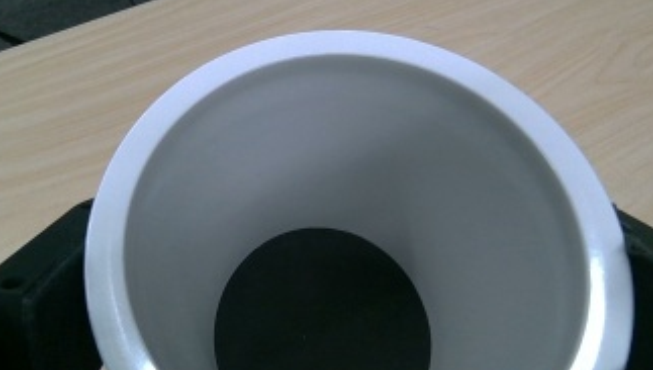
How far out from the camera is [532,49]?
233 mm

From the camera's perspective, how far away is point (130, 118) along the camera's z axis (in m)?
0.201

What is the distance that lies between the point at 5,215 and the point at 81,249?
14.0 cm

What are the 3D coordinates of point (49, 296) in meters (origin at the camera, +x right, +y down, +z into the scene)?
(-0.040, 0.016, 0.060)

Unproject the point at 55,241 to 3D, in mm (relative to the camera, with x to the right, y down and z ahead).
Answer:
(-44, 9, 69)

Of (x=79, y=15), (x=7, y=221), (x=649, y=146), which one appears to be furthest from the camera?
(x=79, y=15)

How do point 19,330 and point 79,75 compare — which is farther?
point 79,75

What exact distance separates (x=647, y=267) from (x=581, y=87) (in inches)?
7.04

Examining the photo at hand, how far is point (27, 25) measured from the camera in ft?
3.521

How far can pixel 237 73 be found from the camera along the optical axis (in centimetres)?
8.1

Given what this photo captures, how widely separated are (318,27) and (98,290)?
202 mm

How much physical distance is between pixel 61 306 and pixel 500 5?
261 millimetres

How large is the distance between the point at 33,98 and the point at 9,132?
22 mm

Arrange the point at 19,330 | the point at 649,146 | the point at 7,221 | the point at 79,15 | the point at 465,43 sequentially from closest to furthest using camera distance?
1. the point at 19,330
2. the point at 7,221
3. the point at 649,146
4. the point at 465,43
5. the point at 79,15

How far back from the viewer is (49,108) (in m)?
0.202

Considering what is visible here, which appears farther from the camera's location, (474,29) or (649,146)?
(474,29)

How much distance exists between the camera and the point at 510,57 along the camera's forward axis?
229mm

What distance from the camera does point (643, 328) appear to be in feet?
0.230

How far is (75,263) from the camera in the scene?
66mm

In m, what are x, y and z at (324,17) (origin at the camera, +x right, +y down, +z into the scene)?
(-0.001, -0.092, 0.241)

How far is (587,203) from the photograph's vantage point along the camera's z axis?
74 millimetres

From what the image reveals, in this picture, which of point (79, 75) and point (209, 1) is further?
point (209, 1)

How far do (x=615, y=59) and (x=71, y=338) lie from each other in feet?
0.866
